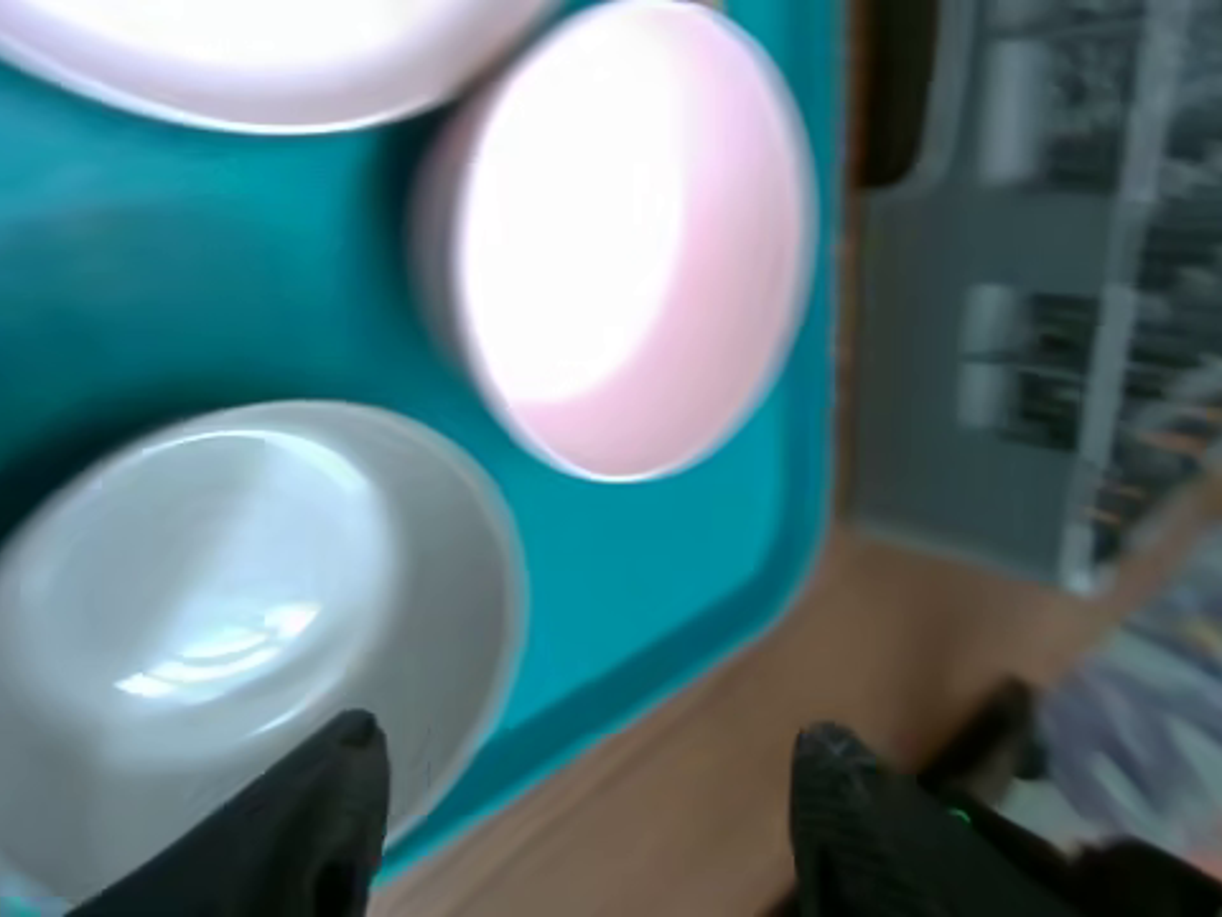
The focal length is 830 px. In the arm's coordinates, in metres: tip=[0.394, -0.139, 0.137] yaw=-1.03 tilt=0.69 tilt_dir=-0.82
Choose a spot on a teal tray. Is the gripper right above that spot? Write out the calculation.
Teal tray: pixel (77, 271)
Where the gripper would land: (231, 458)
Error right in the image ≈ -0.024 m
Error up in the image ≈ 0.044 m
Image right, in the arm's axes = (cos(yaw), sin(yaw)) = (cos(-1.03), sin(-1.03)) = (0.515, -0.857)
Image up, in the arm's axes = (-sin(yaw), cos(yaw)) = (0.857, 0.515)
Move = error right × image right + error up × image up = -0.024 × (0.515, -0.857) + 0.044 × (0.857, 0.515) = (0.025, 0.043) m
Goal = tip + move = (0.394, -0.139) + (0.025, 0.043) = (0.419, -0.096) m
Length of the move = √(0.025² + 0.043²) = 0.050 m
Lined up (within 0.02 m)? 0.050 ≥ 0.02, so no
